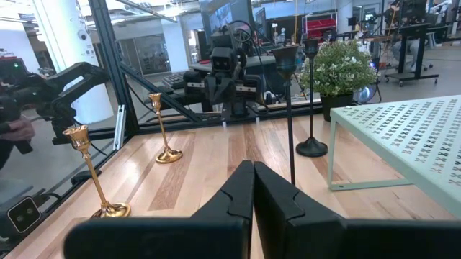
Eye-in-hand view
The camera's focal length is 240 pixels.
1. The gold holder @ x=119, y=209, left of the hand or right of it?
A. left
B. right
A.
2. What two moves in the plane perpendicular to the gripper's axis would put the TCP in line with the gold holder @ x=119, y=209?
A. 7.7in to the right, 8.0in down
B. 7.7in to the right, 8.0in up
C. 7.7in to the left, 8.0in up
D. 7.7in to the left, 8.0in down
D.
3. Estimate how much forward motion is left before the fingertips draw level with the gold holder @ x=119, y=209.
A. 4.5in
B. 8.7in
B.
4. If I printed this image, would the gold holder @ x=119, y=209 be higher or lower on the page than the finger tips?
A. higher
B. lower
B.
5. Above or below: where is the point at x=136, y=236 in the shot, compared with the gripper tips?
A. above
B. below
B.
